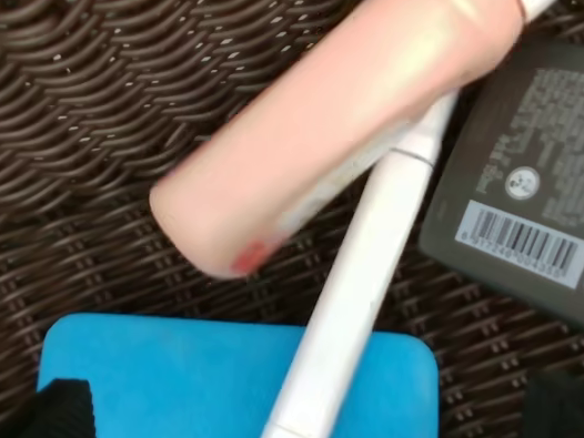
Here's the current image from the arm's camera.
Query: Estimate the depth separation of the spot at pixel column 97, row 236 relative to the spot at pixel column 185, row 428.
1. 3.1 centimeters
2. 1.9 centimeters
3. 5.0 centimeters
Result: 1
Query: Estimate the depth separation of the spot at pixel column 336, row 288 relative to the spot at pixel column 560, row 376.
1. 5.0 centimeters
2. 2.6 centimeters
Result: 1
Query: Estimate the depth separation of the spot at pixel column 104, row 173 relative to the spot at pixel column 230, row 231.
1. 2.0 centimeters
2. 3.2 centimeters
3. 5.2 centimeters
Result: 3
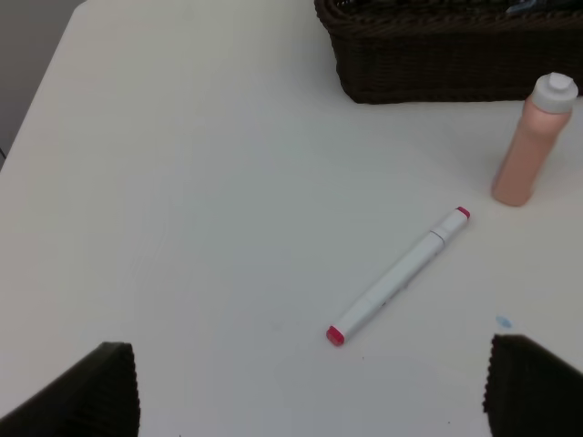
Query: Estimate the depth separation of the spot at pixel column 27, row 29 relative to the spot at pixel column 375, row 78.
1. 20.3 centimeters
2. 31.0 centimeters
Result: 2
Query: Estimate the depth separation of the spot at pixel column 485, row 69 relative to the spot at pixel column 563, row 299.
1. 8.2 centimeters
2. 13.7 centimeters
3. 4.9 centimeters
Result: 1
